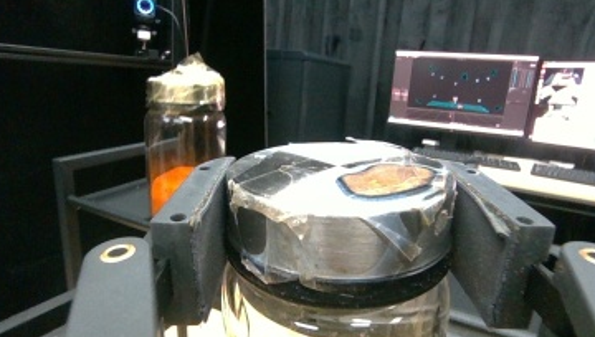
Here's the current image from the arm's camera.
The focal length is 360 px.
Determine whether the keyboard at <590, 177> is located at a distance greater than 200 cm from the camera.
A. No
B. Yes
A. No
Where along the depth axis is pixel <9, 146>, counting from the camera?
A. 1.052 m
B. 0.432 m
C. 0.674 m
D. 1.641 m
A. 1.052 m
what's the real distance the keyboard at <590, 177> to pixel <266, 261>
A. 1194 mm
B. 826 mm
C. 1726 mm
C. 1726 mm
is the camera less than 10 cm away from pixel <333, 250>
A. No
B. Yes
B. Yes
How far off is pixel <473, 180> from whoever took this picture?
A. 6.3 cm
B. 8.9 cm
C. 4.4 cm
B. 8.9 cm
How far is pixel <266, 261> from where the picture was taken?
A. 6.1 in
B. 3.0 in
B. 3.0 in
